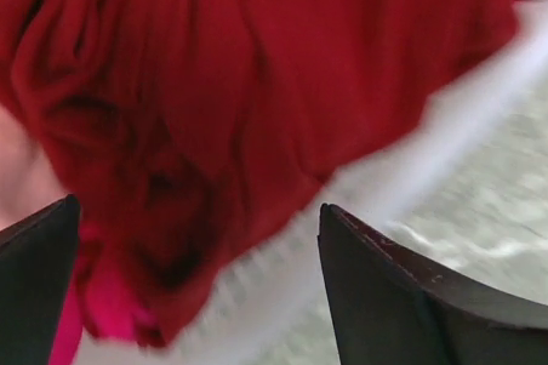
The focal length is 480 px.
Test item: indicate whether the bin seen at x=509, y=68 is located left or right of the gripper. The bin seen at x=509, y=68? right.
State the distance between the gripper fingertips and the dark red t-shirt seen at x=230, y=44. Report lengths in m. I'd put it at 0.055 m.
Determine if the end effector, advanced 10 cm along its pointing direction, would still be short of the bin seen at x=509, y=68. no
